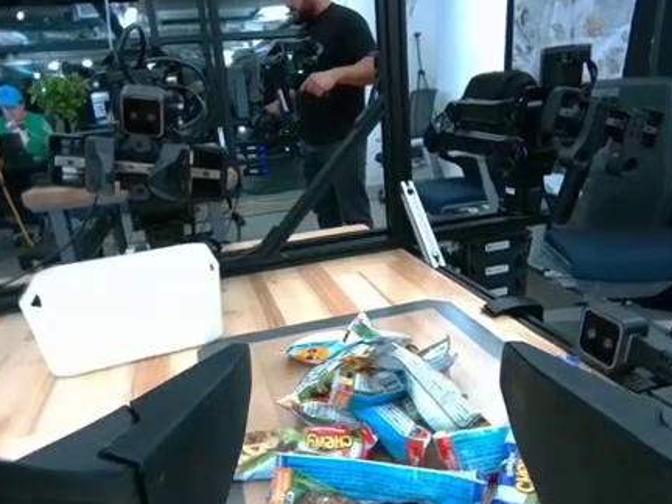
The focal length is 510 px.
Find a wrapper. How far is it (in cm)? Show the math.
Pixel: (448, 492)
Endpoints: (313, 478), (483, 496)
Size in pixels = √((483 - 313)² + (496 - 478)²) = 171 px
True size ≈ 10.5 cm
Distance = focal length × true size / size in pixels = 510 × 10.5 / 171 = 31.3 cm
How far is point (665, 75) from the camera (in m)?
1.702
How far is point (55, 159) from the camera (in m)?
0.530
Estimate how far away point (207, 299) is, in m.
0.541
